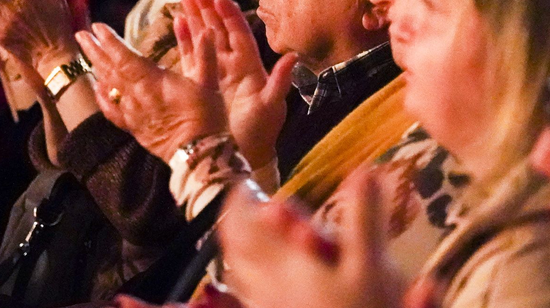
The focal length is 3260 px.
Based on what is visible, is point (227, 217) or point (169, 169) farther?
point (169, 169)

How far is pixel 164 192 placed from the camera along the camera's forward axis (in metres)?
4.24

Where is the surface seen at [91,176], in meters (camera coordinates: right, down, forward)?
(-0.24, 0.03, 4.34)

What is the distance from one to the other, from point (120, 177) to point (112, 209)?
5 cm

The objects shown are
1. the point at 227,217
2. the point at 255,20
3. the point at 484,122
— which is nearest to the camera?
the point at 227,217

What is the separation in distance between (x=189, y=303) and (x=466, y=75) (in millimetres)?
766

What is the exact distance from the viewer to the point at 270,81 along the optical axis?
12.4ft

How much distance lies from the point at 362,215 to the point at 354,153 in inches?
58.2

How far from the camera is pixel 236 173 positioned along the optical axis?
3.70 metres

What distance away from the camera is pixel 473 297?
2719mm

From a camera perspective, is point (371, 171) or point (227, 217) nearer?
point (227, 217)

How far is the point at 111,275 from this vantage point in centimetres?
446

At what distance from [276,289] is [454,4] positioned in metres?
0.84

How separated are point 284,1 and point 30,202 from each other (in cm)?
62

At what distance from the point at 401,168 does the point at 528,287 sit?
56 centimetres

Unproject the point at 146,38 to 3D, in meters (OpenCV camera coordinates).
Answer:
(-0.21, -0.19, 5.31)

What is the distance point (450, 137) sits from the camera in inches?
114

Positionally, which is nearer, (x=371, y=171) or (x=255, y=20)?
(x=371, y=171)

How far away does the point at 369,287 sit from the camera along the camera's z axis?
206 cm

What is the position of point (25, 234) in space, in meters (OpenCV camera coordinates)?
(-0.36, 0.12, 4.69)

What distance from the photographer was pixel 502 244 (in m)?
2.73

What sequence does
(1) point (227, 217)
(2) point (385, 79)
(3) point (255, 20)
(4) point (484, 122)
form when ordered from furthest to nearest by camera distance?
1. (3) point (255, 20)
2. (2) point (385, 79)
3. (4) point (484, 122)
4. (1) point (227, 217)

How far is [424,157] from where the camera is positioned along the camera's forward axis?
10.4 feet
